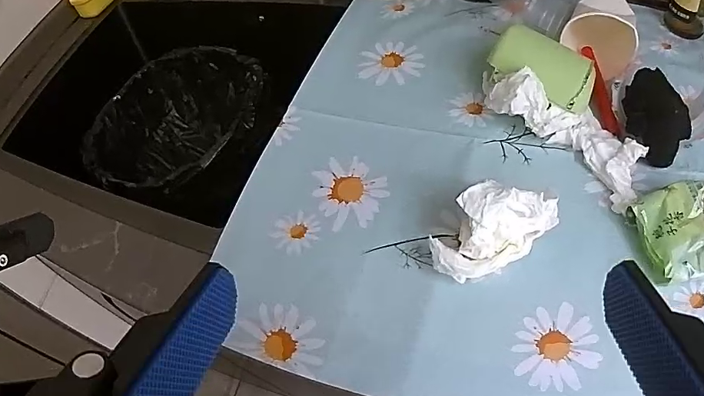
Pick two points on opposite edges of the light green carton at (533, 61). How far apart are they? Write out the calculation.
Actual size ≈ 8.9 cm
Opposite edges: (495, 43), (591, 90)
Size in pixels = √((591 - 495)² + (90 - 43)²) = 107 px
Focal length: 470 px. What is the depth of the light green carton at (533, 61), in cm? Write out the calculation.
Depth = focal length × actual size / size in pixels = 470 × 8.9 / 107 = 39.1 cm
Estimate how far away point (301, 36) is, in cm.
57.7
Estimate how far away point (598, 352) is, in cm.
27.4
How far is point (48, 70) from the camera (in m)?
0.521
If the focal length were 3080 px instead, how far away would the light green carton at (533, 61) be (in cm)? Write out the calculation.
Depth = focal length × actual size / size in pixels = 3080 × 8.9 / 107 = 256.2 cm
